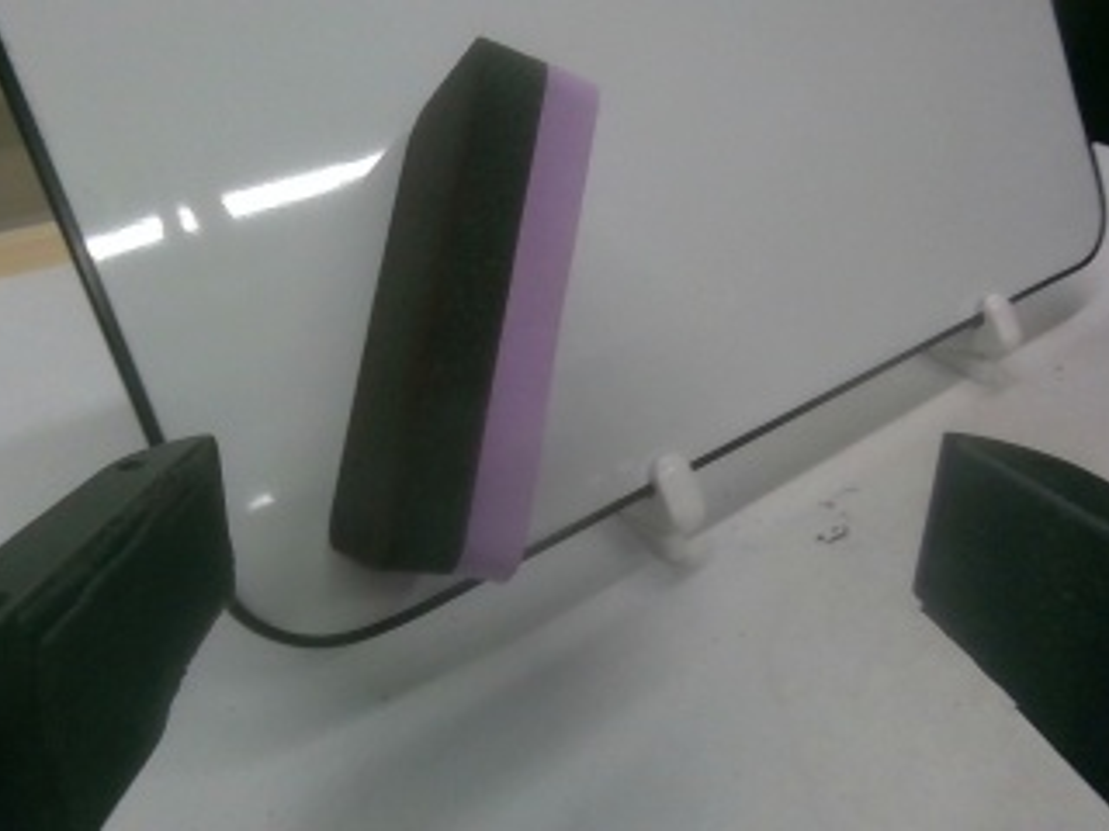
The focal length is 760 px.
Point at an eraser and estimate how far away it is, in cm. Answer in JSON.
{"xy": [445, 431], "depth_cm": 14.5}
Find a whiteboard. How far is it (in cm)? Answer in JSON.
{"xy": [843, 181], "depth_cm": 25.5}
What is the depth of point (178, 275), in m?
0.17
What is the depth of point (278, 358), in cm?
17.4
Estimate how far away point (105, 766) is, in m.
0.07
